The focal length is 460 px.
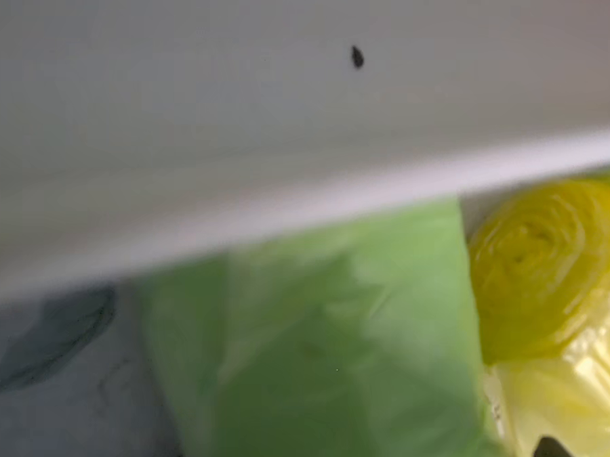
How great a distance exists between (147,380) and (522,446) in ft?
0.267

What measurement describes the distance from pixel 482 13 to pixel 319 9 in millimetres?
46

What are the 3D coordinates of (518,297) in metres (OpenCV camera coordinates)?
(0.045, 0.014, 0.091)

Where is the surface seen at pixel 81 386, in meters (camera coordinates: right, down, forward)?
(-0.041, 0.028, 0.094)

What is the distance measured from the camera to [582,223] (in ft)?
0.295

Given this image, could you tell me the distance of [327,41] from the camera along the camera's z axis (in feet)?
0.324

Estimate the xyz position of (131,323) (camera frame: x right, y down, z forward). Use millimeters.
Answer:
(-33, 17, 96)

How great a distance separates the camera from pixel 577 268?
0.281ft

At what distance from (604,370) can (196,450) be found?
75mm

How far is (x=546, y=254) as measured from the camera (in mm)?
93

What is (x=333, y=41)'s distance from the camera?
9.9 centimetres

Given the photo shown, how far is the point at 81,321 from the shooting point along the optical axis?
0.306ft

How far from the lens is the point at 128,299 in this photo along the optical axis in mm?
95

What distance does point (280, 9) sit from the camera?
0.310 feet

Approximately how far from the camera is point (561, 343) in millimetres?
82
